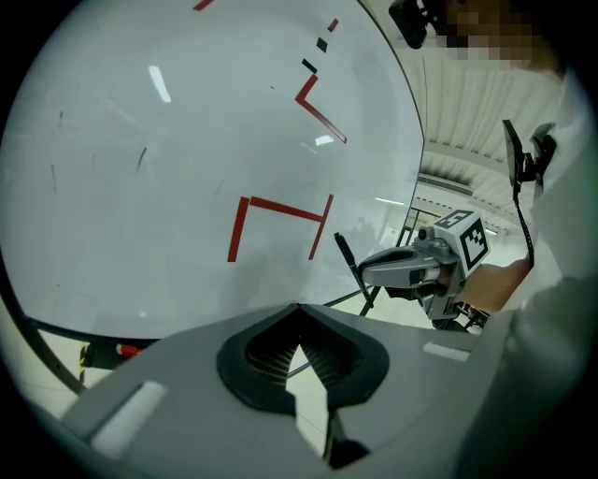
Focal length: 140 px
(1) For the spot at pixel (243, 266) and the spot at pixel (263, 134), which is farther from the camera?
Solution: The spot at pixel (243, 266).
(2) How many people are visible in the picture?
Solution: There is one person visible.
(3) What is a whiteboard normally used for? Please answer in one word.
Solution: Writing
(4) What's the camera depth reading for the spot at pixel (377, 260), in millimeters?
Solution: 205 mm.
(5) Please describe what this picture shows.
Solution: A fisheye view shows a black gripper in front of a large white board bearing strips of red tape, while a person at the right holds a grey handheld device with a black-and-white patterned cube attached.
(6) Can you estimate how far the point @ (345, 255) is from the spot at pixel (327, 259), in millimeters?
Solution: 115 mm.
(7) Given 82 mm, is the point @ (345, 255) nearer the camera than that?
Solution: Nope.
